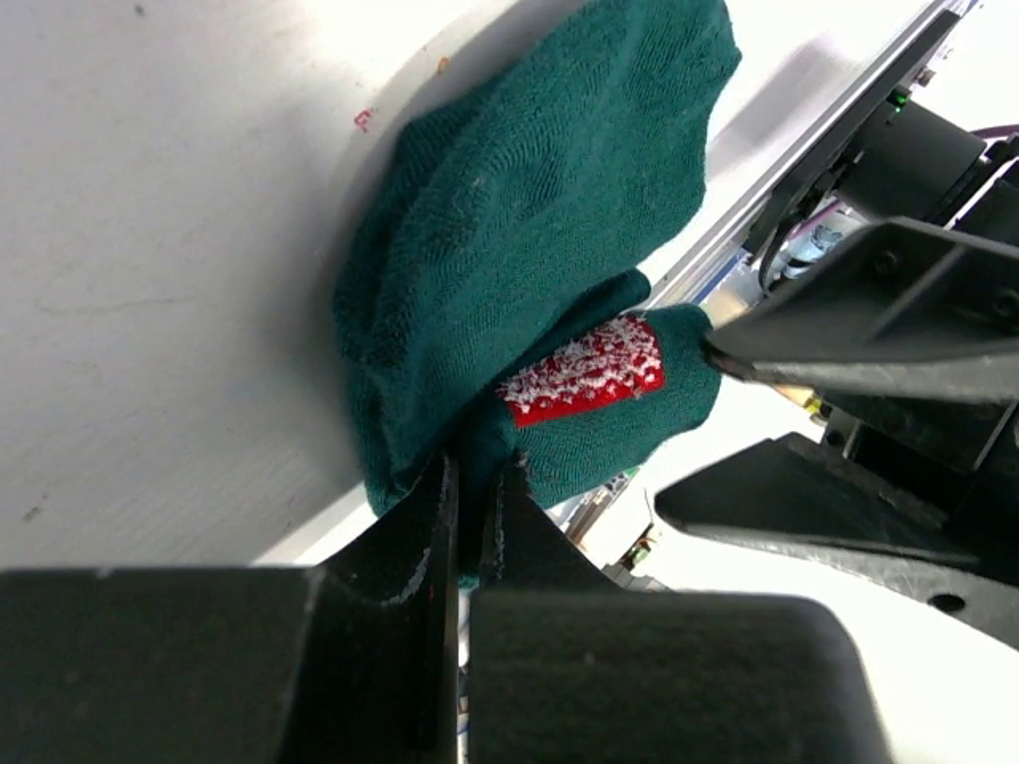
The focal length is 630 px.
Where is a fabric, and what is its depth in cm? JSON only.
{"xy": [532, 190], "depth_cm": 9.1}
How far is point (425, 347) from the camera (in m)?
0.101
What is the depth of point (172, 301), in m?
0.063
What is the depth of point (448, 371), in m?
0.112
